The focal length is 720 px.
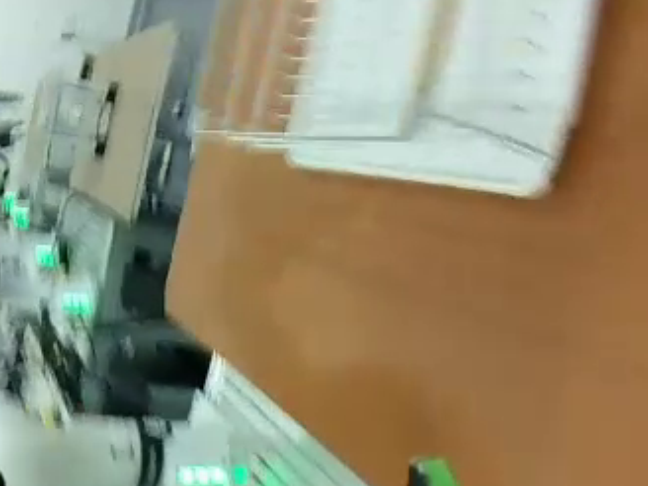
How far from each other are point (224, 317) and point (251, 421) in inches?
6.29

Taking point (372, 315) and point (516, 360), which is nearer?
point (516, 360)

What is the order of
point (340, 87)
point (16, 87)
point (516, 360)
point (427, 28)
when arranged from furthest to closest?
point (16, 87) > point (340, 87) > point (427, 28) > point (516, 360)

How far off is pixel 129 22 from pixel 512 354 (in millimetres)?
3852

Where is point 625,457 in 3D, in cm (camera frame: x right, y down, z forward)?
(20.0, 13.3, 42.5)

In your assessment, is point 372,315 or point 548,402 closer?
point 548,402

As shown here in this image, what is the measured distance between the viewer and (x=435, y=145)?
0.66 m

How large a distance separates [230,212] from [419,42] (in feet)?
1.48

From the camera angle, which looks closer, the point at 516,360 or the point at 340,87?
the point at 516,360

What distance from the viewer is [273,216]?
93.6 cm

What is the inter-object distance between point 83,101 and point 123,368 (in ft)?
3.46

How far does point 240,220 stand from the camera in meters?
1.02

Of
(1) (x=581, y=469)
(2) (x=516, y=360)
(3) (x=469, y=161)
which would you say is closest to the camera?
(1) (x=581, y=469)

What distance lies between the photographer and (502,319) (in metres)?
0.55

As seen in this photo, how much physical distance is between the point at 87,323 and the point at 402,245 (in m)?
1.58

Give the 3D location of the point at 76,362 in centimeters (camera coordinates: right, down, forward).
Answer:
(-75.5, 36.2, 207.4)

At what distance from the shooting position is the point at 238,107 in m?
1.08

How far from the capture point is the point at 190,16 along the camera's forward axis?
3380mm

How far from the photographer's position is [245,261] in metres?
0.97

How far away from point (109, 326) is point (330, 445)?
143.3cm

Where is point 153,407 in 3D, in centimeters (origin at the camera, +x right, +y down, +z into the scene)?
(-51.8, 50.4, 210.1)

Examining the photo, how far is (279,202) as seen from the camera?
930 millimetres

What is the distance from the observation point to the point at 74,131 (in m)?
2.58
